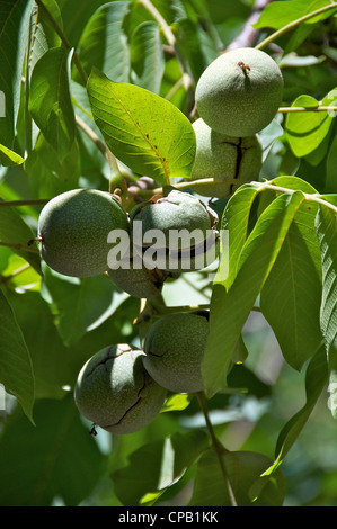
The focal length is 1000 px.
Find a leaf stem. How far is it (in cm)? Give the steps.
Pixel: (216, 447)
Endpoints: (198, 392), (236, 505)
Apparent span = √((236 - 198)² + (505 - 392)²) = 119 px
True span ≈ 7.2 cm
Distance from the camera = focal length · true span / apparent span = 1000 · 7.2 / 119 = 60.5 cm
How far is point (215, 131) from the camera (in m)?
0.537
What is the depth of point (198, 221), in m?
0.476
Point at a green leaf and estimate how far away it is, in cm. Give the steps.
Pixel: (245, 288)
Endpoints: (206, 392), (294, 191)
Apparent span = √((294 - 206)² + (392 - 191)²) = 219 px
True span ≈ 10.2 cm
Distance from the camera = focal length · true span / apparent span = 1000 · 10.2 / 219 = 46.6 cm
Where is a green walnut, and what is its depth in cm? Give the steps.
Pixel: (117, 391)
Endpoints: (92, 357), (144, 426)
Apparent span = √((144 - 92)² + (426 - 357)²) = 86 px
True span ≈ 4.5 cm
Distance from the camera = focal length · true span / apparent span = 1000 · 4.5 / 86 = 52.3 cm
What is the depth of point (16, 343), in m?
0.513
